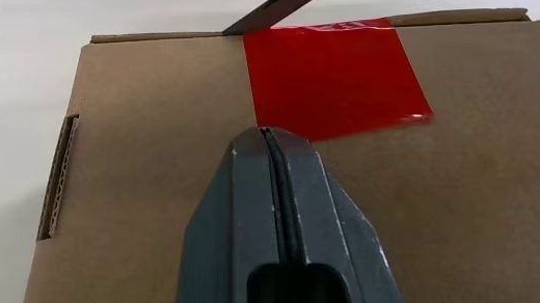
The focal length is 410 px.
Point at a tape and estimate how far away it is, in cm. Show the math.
Location: (333, 78)
Edges: (252, 91), (410, 65)
Apparent size = √((410 - 252)² + (91 - 65)²) = 160 px
Actual size ≈ 4.8 cm
Depth = focal length × actual size / apparent size = 410 × 4.8 / 160 = 12.3 cm
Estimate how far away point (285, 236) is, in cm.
6.0
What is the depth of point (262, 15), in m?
0.13
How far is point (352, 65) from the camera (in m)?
0.12
